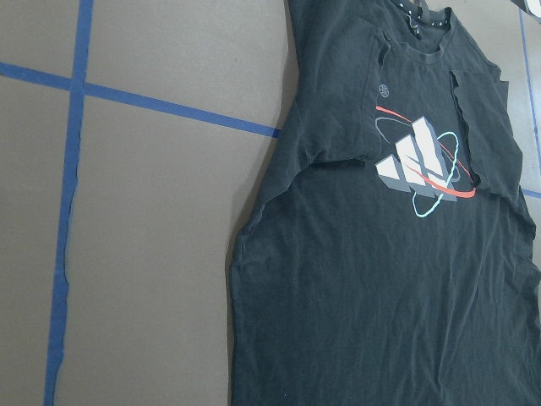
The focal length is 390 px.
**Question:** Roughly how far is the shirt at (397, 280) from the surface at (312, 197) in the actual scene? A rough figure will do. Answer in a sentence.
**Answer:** The segment joining the shirt at (397, 280) and the surface at (312, 197) has a length of 15 centimeters.

